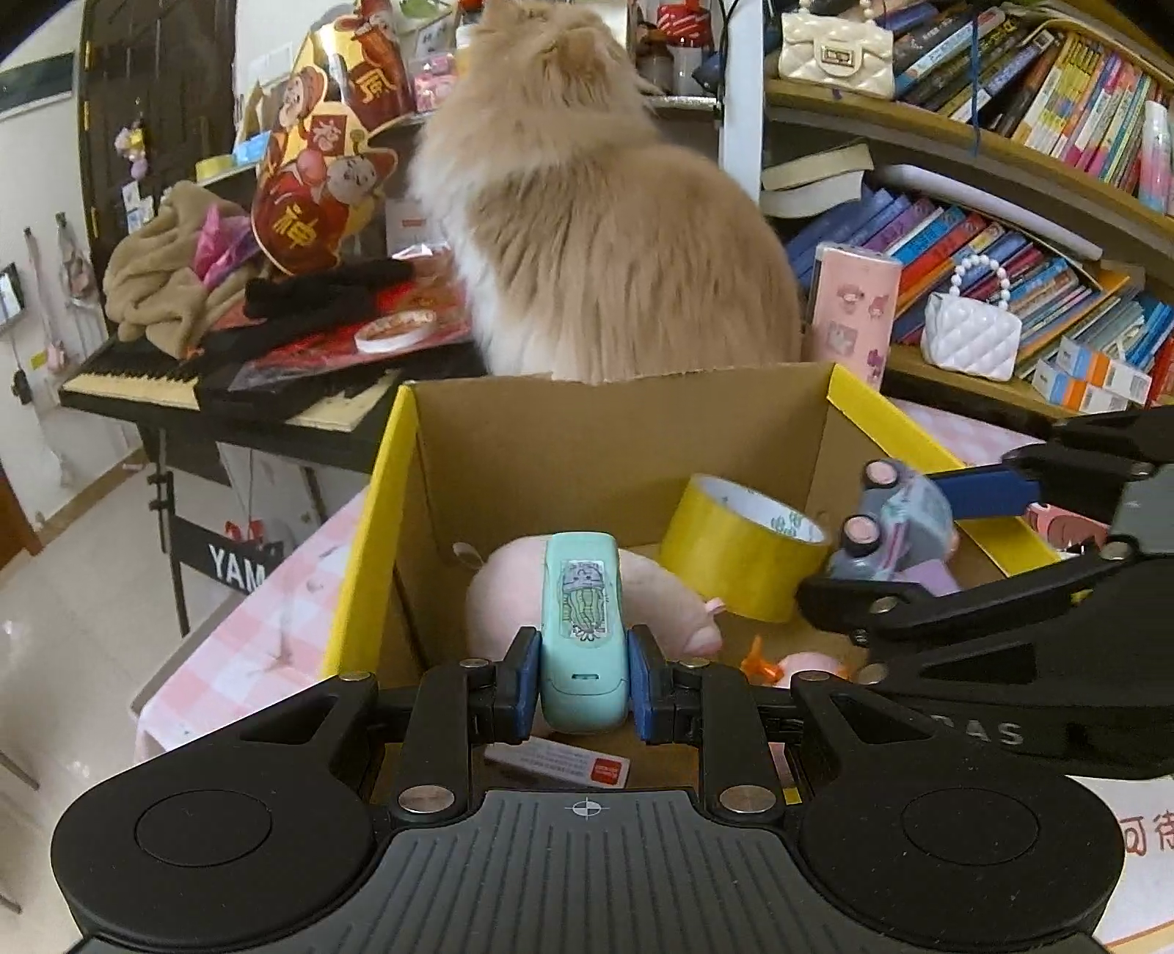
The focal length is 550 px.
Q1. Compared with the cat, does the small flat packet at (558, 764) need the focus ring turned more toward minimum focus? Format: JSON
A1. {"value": "yes"}

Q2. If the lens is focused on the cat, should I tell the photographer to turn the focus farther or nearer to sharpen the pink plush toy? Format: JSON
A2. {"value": "nearer"}

